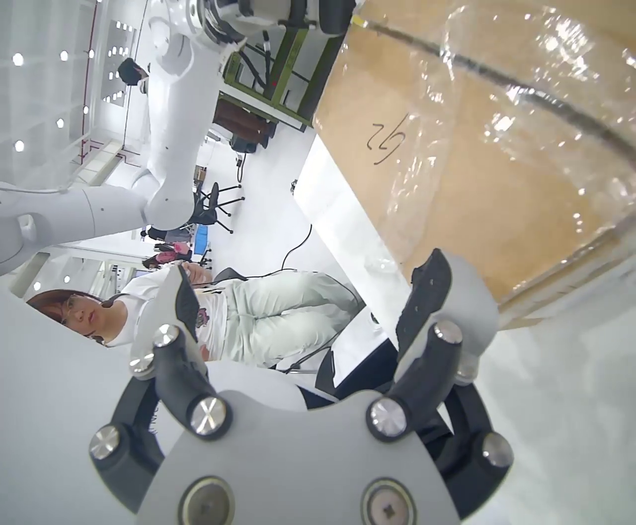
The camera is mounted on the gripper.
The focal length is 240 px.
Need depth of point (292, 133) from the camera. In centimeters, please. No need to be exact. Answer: 223cm
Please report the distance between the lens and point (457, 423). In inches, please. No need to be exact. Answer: 3in
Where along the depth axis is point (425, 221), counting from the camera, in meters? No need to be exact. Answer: 0.16m
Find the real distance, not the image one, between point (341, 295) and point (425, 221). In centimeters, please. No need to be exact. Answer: 81cm
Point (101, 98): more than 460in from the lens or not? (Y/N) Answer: N
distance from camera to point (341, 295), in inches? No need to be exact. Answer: 37in
